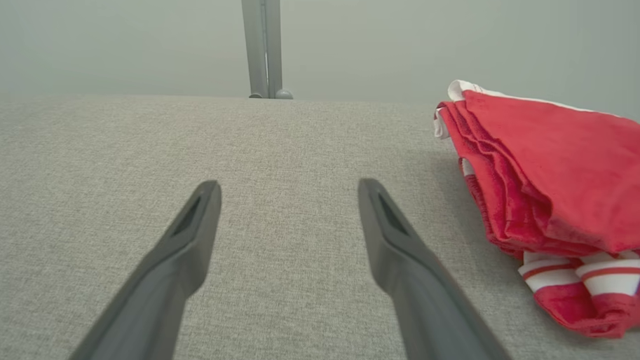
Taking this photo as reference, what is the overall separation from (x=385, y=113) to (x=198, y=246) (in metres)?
0.34

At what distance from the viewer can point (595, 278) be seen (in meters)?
0.19

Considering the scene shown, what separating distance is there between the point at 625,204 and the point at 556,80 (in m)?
0.59

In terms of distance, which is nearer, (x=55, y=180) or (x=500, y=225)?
(x=500, y=225)

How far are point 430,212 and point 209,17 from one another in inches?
22.49

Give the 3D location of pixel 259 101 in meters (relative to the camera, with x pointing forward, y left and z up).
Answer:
(0.412, 0.073, 0.095)

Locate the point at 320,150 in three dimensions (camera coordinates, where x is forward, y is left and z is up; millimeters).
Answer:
(315, 0, 26)

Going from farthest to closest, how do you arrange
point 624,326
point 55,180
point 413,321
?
point 55,180, point 624,326, point 413,321

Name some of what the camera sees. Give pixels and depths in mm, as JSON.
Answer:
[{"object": "garment", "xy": [585, 178], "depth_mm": 208}]

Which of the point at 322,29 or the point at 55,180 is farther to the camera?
the point at 322,29

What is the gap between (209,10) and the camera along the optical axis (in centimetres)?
61.8

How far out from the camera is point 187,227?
0.09m

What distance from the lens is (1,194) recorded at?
25.1 cm

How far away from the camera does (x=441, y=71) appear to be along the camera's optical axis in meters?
0.68

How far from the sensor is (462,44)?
2.111ft

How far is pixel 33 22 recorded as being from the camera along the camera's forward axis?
2.070ft

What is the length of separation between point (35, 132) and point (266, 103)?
25.4 centimetres

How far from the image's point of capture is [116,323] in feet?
0.20
